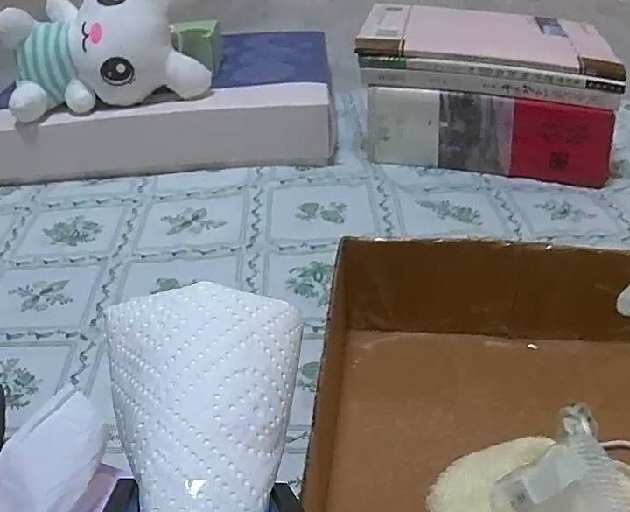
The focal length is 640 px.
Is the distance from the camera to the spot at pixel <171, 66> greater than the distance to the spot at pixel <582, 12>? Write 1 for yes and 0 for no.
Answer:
0
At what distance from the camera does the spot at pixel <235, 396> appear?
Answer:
The depth is 13.5 centimeters.
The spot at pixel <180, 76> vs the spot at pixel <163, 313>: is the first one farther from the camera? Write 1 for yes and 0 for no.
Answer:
1
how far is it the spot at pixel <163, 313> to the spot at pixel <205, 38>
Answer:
~51.0 centimeters
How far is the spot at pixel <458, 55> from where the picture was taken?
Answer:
The camera is 52.7 centimeters from the spot at pixel <458, 55>.
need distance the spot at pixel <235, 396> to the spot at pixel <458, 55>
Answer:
About 46.1 centimeters, straight-line.
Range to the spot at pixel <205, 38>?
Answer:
Around 60.3 centimeters.
